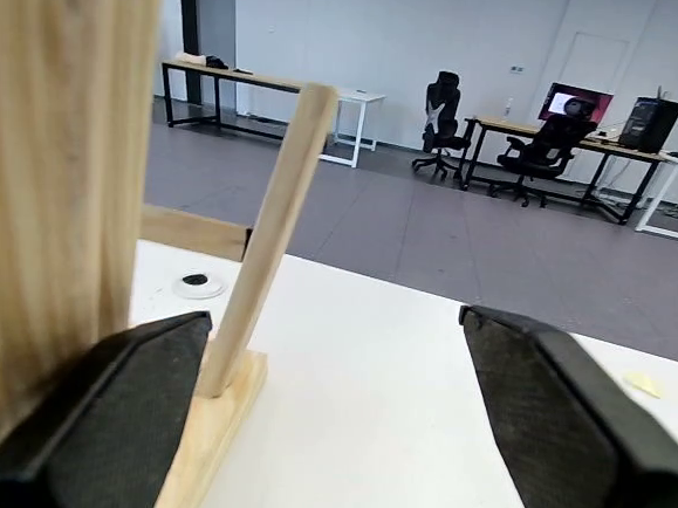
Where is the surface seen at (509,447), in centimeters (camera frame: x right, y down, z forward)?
(3.7, 4.2, 7.3)

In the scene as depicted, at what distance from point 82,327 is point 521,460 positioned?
3.56 inches

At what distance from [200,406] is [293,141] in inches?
7.95

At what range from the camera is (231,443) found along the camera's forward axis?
0.25 metres

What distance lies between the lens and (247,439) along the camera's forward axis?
0.25 meters

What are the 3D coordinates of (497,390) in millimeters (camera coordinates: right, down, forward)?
(37, 32, 80)

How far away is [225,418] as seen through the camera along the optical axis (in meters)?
0.25

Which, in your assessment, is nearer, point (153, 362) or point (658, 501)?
point (658, 501)

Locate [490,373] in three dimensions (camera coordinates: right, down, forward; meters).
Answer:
(0.037, 0.029, 0.084)

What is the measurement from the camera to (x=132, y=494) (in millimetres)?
62

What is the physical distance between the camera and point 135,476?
6.3cm

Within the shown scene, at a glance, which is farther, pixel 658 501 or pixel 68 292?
pixel 68 292

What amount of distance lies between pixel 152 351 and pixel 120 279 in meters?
0.02

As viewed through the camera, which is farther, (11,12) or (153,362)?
(153,362)

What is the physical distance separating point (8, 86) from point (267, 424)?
266 millimetres

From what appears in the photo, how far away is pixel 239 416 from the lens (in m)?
0.26

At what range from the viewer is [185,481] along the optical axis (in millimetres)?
209

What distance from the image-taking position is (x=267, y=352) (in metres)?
0.34

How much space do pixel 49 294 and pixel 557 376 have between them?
8.9 centimetres

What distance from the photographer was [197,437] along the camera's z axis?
235 mm

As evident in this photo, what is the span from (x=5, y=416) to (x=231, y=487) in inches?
8.01
